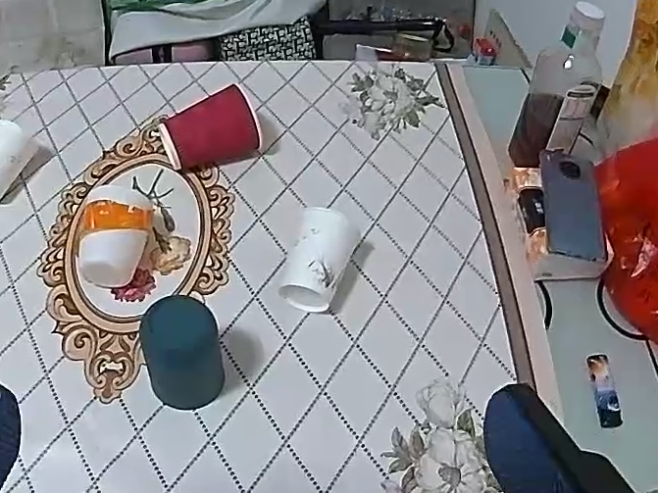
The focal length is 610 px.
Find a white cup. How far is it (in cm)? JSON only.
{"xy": [319, 261], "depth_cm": 58.8}
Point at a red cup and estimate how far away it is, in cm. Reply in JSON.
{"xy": [211, 133], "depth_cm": 71.1}
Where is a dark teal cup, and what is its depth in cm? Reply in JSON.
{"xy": [183, 351], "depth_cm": 47.6}
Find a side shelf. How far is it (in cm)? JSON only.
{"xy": [637, 418], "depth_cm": 51.5}
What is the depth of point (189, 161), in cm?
72.1
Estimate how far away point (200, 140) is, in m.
0.710
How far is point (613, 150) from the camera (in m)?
0.734
